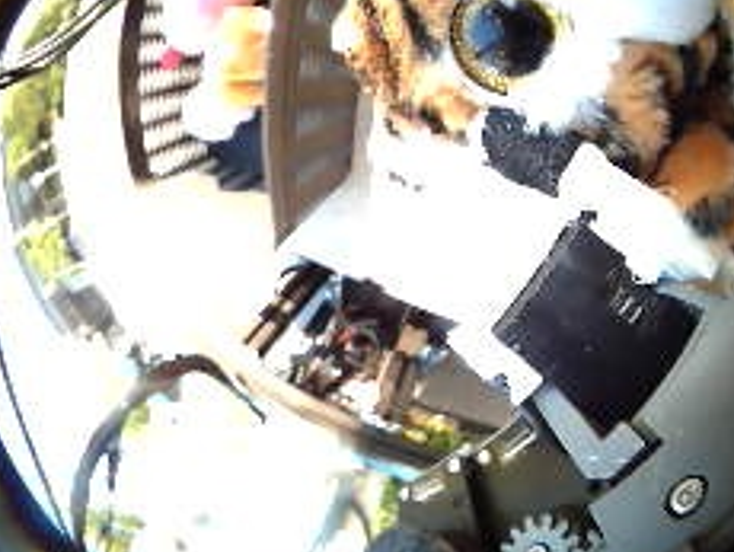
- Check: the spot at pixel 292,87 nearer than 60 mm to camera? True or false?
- False
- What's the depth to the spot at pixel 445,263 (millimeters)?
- 301 mm
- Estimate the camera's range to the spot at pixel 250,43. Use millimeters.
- 138 mm
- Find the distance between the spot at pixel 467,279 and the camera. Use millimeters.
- 303 mm
